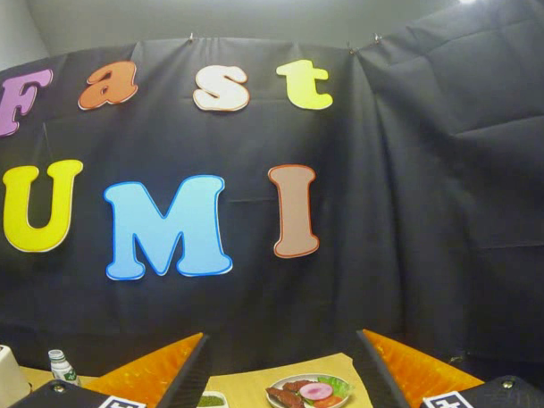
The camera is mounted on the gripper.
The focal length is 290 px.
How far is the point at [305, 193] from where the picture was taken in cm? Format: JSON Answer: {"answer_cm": 77.7}
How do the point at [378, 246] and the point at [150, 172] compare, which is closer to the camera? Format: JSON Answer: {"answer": "point at [150, 172]"}
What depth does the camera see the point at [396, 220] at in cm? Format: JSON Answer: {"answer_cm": 81.1}
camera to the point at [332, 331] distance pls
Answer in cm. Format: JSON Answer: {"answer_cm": 74.6}
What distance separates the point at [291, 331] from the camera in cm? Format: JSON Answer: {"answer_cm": 71.2}
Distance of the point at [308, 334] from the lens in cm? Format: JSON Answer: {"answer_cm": 72.5}
